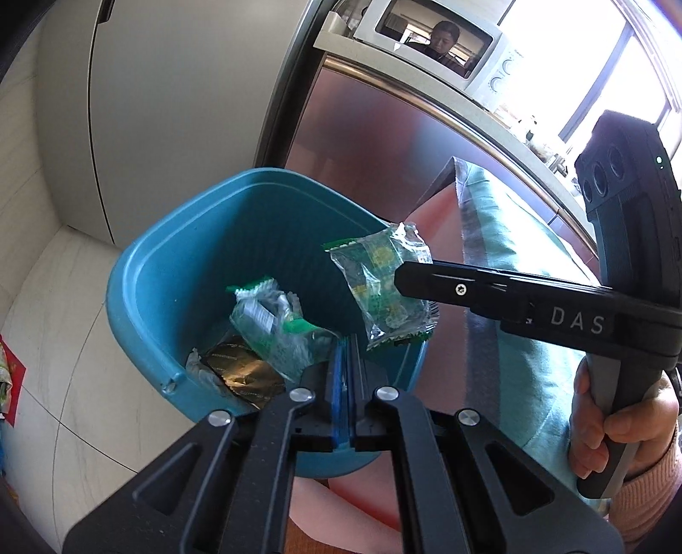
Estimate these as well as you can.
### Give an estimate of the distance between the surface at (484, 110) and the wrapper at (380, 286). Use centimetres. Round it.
Roughly 76 cm

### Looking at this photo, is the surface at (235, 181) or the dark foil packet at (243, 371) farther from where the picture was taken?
The dark foil packet at (243, 371)

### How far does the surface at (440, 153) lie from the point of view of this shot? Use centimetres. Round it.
Roughly 50 cm

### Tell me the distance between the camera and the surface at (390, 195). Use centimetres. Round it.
Roughly 60 cm

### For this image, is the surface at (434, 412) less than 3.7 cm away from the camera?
No

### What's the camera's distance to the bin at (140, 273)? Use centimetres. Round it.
Roughly 12 cm

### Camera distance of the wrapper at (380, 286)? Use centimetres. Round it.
Roughly 14 cm

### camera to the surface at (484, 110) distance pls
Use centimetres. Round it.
Roughly 57 cm

